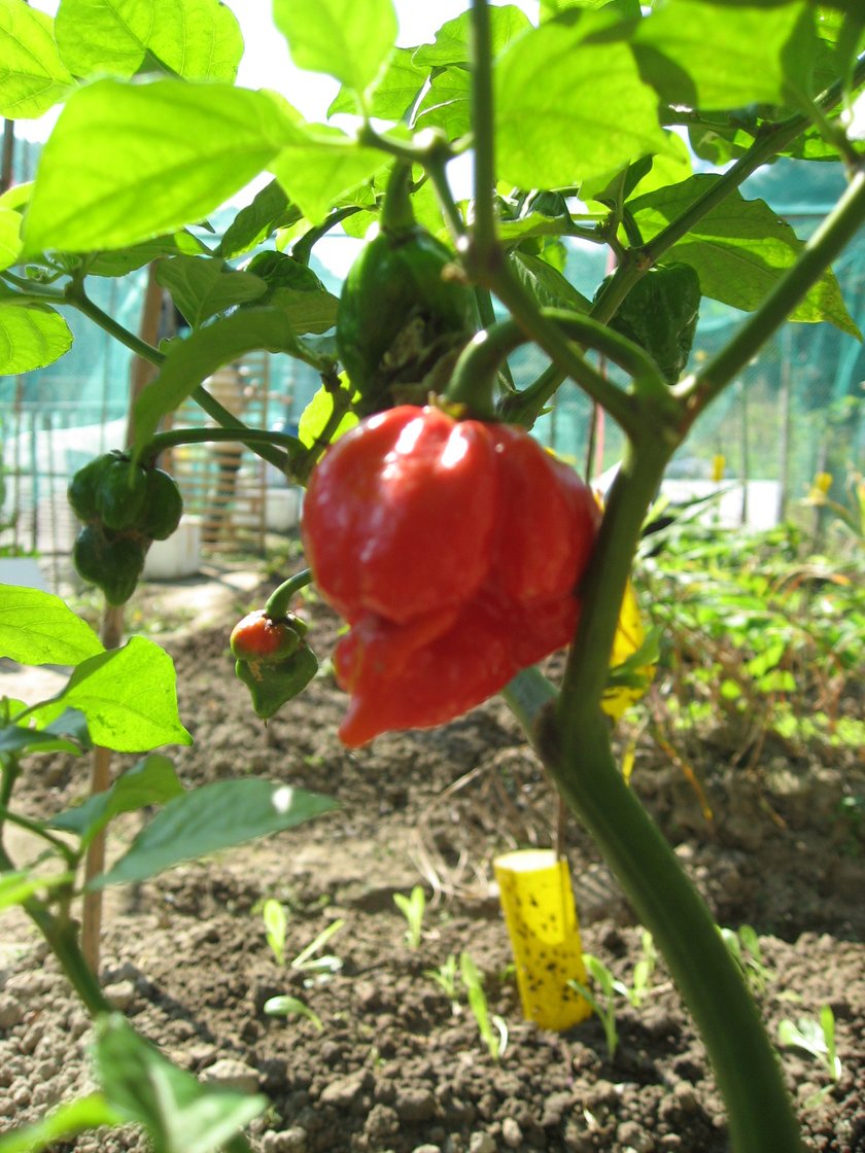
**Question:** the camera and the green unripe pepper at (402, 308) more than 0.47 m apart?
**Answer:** No.

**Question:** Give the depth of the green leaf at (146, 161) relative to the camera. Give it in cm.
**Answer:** About 30.8 cm.

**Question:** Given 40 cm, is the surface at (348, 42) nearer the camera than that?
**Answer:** Yes.

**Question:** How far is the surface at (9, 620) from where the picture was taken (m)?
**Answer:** About 0.445 m.

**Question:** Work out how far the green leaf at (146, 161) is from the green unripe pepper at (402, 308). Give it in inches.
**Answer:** About 2.6 in.

